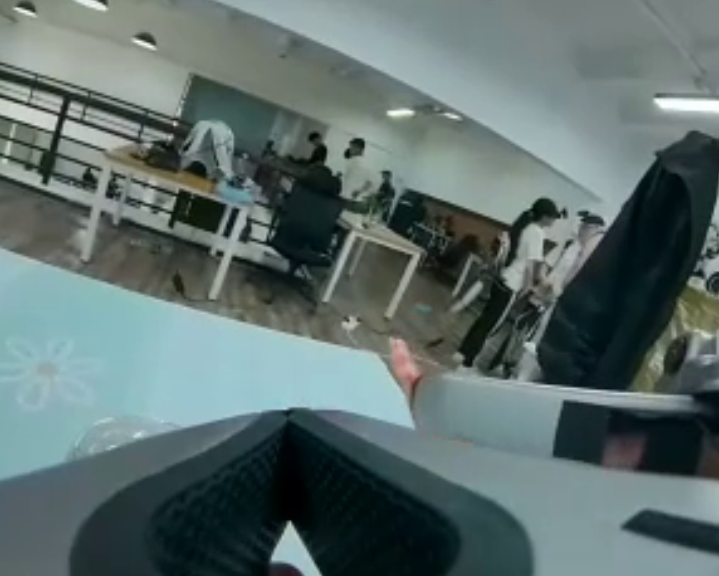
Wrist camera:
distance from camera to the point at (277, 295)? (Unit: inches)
approximately 115.1 in
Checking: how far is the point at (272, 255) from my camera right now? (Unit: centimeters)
approximately 345.1 cm
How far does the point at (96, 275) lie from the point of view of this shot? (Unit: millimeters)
approximately 1835 mm
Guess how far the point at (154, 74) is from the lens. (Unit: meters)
approximately 4.058 m
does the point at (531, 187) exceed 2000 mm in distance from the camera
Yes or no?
yes
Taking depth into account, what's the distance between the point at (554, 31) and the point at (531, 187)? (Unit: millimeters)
approximately 1909 mm
